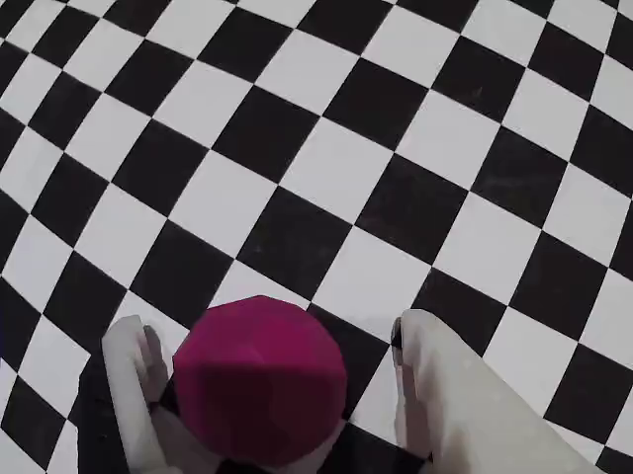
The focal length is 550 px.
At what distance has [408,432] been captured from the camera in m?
0.113

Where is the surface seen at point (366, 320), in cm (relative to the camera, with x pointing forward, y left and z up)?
(11.9, -0.2, -1.9)

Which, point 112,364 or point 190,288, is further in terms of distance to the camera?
point 190,288

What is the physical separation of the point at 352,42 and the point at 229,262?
0.211ft

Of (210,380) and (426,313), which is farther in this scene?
(426,313)

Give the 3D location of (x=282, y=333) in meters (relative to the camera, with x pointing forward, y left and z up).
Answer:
(0.091, 0.013, -0.017)

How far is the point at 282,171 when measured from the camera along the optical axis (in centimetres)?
12.7

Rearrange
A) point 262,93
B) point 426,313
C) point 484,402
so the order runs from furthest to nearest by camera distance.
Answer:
point 262,93 > point 426,313 > point 484,402

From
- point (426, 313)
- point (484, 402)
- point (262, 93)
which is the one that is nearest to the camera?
point (484, 402)

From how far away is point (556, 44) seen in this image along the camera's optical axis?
0.445 feet

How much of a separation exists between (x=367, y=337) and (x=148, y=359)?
50 millimetres

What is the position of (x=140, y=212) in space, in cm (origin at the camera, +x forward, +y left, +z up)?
(12.4, 5.3, 0.5)

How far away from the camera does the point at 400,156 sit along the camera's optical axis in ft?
0.419

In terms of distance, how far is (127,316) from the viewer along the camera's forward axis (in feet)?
0.389

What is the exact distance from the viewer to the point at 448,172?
0.127 meters

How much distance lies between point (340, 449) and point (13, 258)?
0.101 m

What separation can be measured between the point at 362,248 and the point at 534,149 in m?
0.050

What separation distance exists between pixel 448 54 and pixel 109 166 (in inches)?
3.68

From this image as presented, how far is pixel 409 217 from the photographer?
12.4cm

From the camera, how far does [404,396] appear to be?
0.115 m

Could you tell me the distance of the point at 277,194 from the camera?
126mm

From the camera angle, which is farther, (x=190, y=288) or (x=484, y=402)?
(x=190, y=288)
